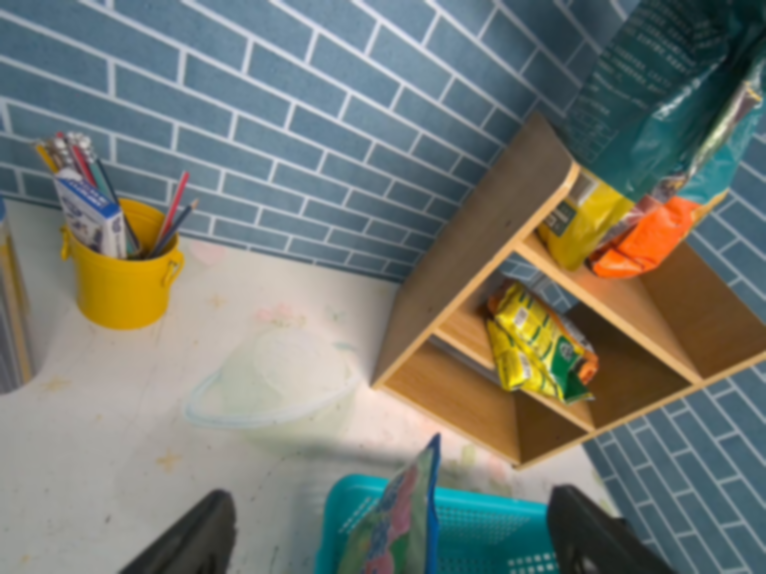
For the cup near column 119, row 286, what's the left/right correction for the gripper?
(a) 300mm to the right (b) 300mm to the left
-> b
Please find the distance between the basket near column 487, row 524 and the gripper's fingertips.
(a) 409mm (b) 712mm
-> a
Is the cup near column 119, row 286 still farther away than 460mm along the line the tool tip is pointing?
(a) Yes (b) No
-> b
